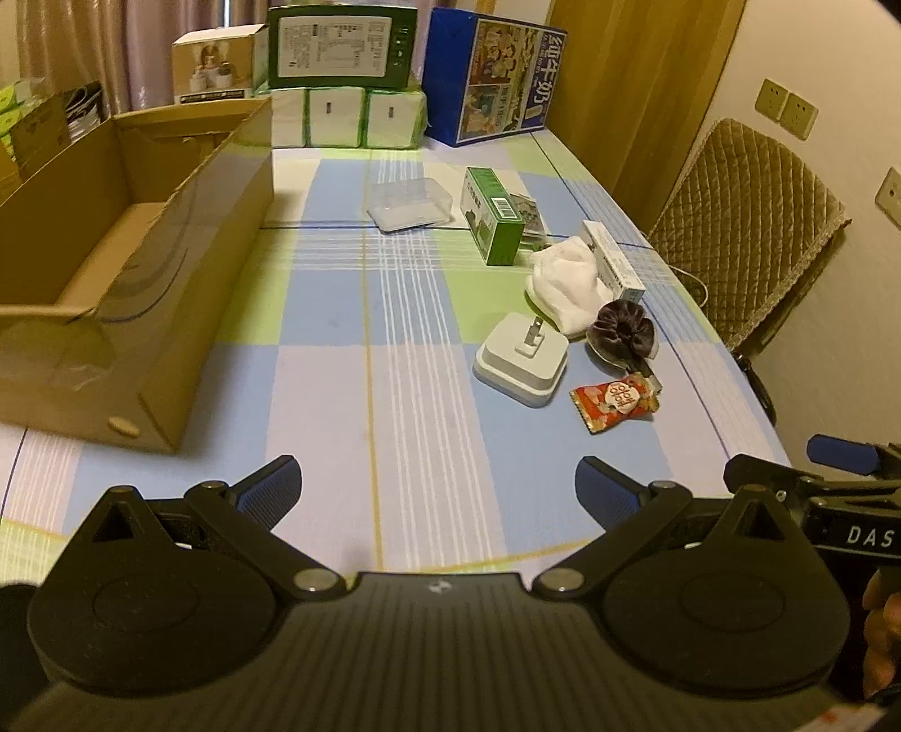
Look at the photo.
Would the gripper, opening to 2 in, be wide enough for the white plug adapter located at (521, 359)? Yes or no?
no
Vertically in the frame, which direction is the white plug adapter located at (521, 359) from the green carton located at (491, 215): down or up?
down
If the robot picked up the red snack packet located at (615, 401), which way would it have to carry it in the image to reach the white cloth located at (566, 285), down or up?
up
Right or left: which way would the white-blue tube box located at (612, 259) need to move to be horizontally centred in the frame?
left
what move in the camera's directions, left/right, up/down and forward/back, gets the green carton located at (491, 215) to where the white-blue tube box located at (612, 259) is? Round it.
5 in to the right, 1 in down and 0 in forward
